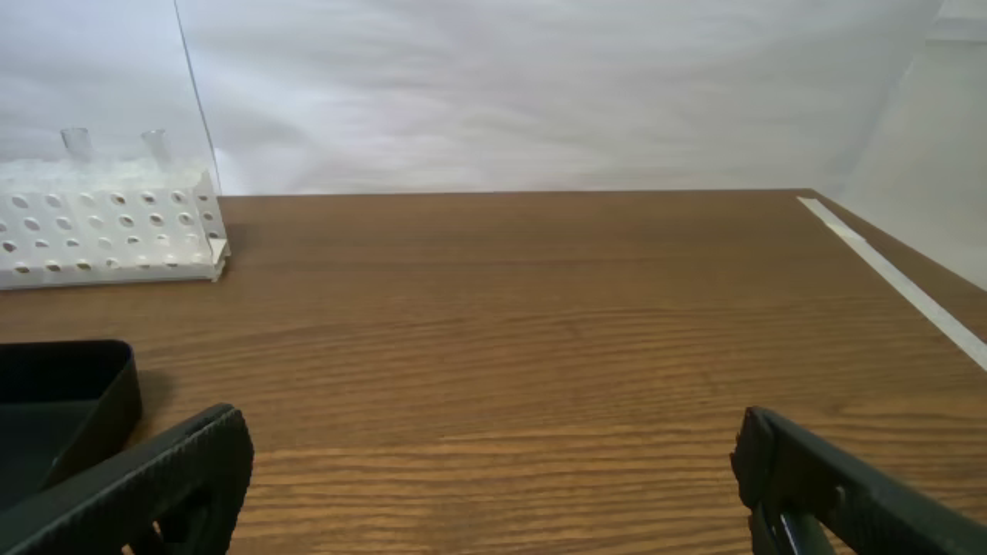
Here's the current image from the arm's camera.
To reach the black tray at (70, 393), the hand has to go left.
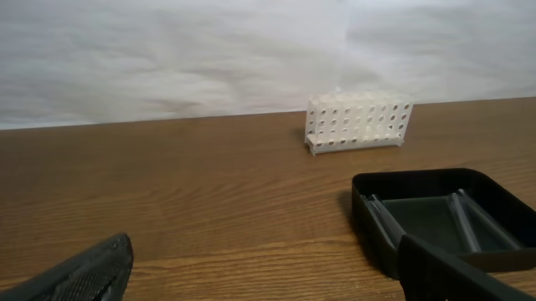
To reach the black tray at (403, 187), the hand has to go right.
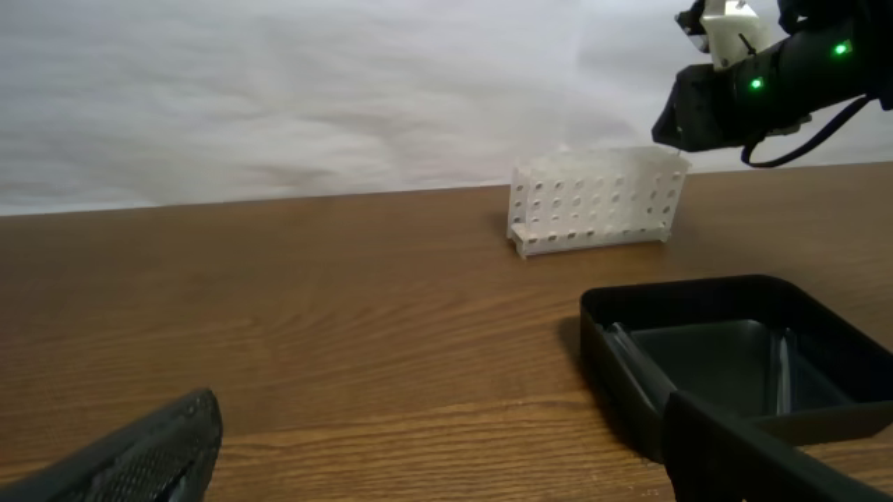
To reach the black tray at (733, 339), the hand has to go right.
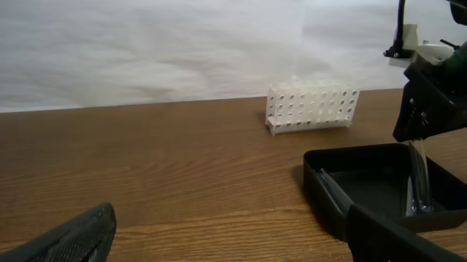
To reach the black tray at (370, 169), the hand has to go right.
